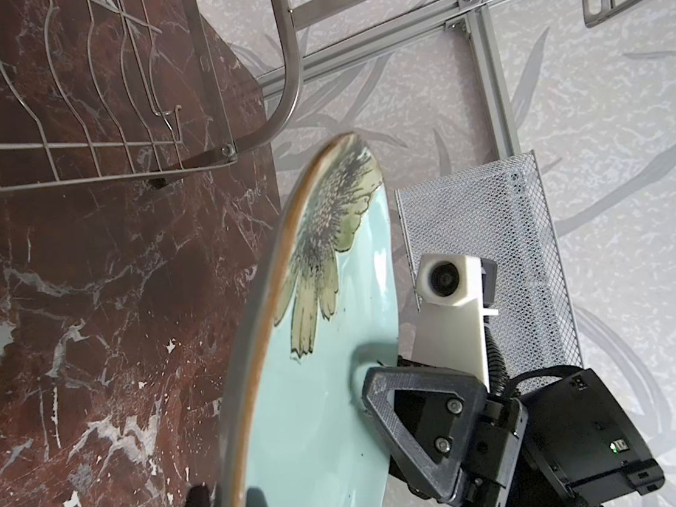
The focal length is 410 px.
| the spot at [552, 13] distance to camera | 747 millimeters |
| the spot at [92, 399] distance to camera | 231 millimeters |
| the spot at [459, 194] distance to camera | 653 millimeters |
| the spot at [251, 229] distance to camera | 573 millimeters |
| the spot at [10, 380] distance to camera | 179 millimeters |
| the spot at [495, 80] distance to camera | 732 millimeters |
